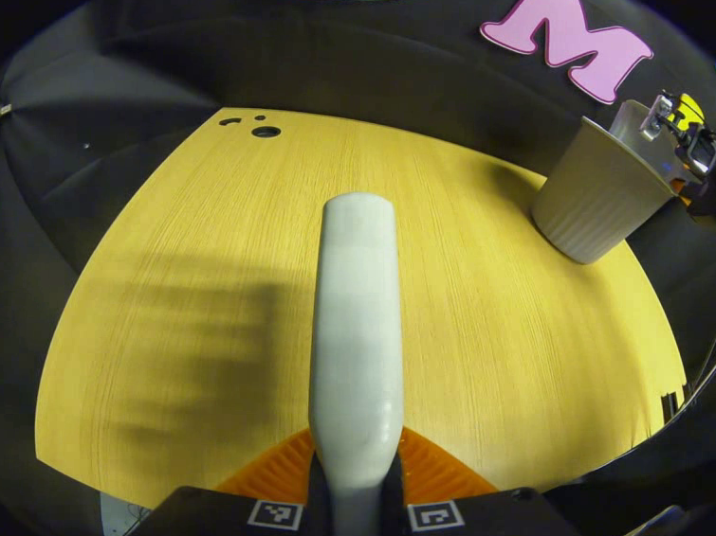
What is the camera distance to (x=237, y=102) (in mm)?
531

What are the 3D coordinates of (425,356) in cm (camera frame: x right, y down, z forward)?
(6.4, 9.4, 26.9)

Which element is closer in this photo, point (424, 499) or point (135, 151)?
point (424, 499)

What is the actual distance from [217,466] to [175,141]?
0.666 meters

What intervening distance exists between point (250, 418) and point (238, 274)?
0.156 m

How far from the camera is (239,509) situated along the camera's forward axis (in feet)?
0.180

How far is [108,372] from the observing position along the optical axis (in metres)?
0.182

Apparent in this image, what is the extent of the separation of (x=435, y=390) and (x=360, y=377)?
7.07 inches

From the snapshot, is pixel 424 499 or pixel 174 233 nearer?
pixel 424 499

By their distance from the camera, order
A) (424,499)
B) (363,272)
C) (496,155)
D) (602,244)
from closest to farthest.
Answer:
(424,499) < (363,272) < (602,244) < (496,155)

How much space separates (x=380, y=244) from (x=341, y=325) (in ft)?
0.150

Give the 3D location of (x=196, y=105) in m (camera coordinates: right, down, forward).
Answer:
(-0.342, -0.410, 0.501)

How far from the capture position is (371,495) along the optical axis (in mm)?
81

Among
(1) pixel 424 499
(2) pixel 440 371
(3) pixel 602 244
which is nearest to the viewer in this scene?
(1) pixel 424 499

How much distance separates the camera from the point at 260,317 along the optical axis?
0.848ft

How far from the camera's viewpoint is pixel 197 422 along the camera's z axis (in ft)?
0.595

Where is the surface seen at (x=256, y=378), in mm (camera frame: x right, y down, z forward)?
(-82, 100, 220)

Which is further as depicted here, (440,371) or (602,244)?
(602,244)

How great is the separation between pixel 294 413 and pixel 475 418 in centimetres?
16.4

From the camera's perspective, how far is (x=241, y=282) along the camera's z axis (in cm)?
27.8

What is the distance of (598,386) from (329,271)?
1.313 ft

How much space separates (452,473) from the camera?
0.085m

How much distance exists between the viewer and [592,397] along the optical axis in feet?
0.865
